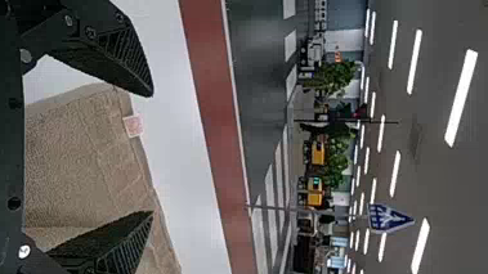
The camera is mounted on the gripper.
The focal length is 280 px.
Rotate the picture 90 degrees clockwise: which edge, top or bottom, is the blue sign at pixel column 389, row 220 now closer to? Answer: bottom
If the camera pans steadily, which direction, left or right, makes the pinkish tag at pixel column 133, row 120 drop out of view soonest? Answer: right
